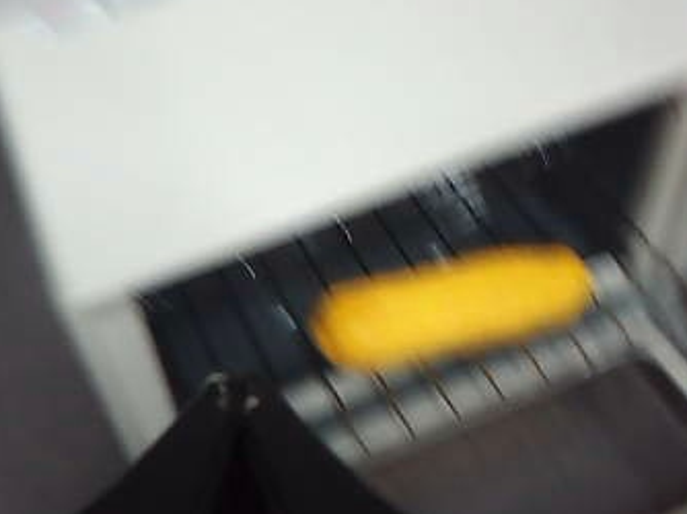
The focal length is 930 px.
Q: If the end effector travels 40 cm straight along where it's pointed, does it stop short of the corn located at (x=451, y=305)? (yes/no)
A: No
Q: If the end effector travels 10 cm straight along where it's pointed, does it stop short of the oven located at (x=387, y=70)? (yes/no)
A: Yes
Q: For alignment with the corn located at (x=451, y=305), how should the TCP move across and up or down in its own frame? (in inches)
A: Right by 4.0 in and down by 5.1 in
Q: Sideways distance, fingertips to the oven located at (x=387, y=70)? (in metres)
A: Right by 0.063 m
